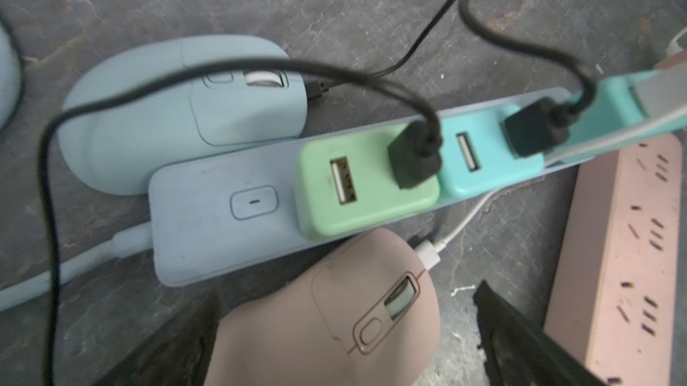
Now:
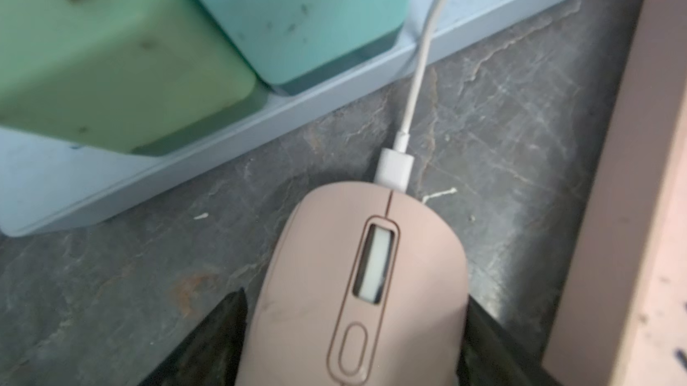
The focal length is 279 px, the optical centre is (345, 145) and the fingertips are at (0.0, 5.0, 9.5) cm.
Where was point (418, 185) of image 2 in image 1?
[452, 280]
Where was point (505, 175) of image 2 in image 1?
[504, 280]
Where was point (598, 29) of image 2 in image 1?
[553, 194]
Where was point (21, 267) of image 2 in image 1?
[105, 310]
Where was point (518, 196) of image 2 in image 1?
[510, 296]
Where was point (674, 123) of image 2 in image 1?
[597, 268]
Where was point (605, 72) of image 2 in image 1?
[557, 222]
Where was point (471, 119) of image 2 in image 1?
[485, 238]
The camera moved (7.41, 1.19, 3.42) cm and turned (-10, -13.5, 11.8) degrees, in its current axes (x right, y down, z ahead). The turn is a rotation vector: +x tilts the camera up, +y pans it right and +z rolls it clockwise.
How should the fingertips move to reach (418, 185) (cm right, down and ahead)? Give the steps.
Match in image 1: (452, 280)
Lens distortion: small
Without the rotation = (452, 280) rotated by (10, 13.5, -11.8) degrees = (550, 205)
Disparity in x = 550 - 418 = 132 px
Pixels from centre = 550 - 345 = 205 px
Depth = (focal length · move right - pixels from centre · move ahead) / disparity = (279 · 7.41 - 205 · 3.42) / 132 = (2067.39 - 701.1) / 132 = 1366.29 / 132 = 10.4 cm
Right of the camera = (x - centre x) · depth / focal length = (418 - 345) · 10.4 / 279 = 2.7 cm
Down from the camera = (y - centre y) · depth / focal length = (185 - 145) · 10.4 / 279 = 1.5 cm
Offset = (right, down, depth) - fingertips = (2.7, 1.5, 10.4) - (0.0, 5.0, 9.5) = (2.7, -3.5, 0.9) cm
If I closed now, would that point be between the fingertips? no
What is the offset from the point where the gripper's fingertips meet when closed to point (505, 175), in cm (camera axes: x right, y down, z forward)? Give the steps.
Match in image 1: (504, 280)
Lens distortion: small
Without the rotation = (504, 280) rotated by (10, 13.5, -11.8) degrees = (616, 198)
Disparity in x = 616 - 505 = 111 px
Pixels from centre = 616 - 345 = 271 px
Depth = (focal length · move right - pixels from centre · move ahead) / disparity = (279 · 7.41 - 271 · 3.42) / 111 = (2067.39 - 926.82) / 111 = 1140.57 / 111 = 10.3 cm
Right of the camera = (x - centre x) · depth / focal length = (505 - 345) · 10.3 / 279 = 5.9 cm
Down from the camera = (y - centre y) · depth / focal length = (175 - 145) · 10.3 / 279 = 1.1 cm
Offset = (right, down, depth) - fingertips = (5.9, 1.1, 10.3) - (0.0, 5.0, 9.5) = (5.9, -3.9, 0.8) cm
If I closed now, would that point be between the fingertips? no
